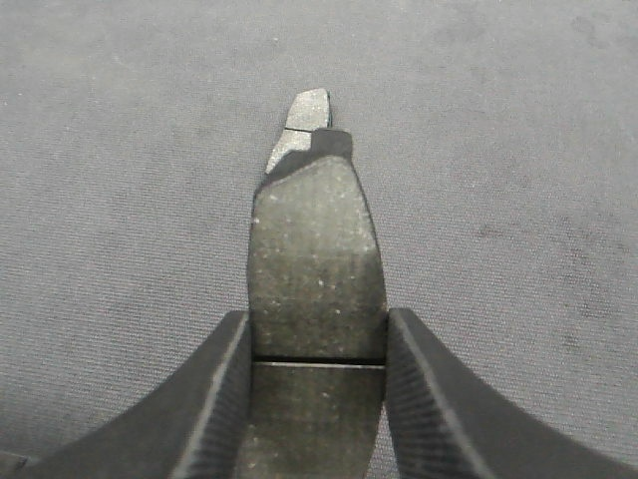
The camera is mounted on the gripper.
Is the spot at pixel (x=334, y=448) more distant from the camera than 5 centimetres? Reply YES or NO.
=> YES
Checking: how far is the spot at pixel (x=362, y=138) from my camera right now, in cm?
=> 38.0 centimetres
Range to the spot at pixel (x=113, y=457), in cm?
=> 6.3 centimetres
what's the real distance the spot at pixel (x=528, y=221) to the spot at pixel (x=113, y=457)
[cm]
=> 31.8 centimetres
